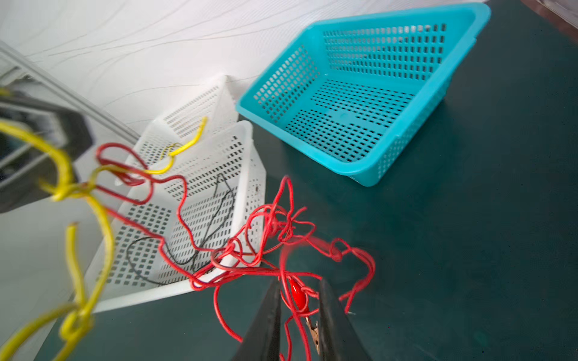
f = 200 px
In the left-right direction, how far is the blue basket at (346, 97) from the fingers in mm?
106 to the right
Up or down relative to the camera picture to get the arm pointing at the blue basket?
up
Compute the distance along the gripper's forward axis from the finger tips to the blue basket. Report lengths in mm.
405
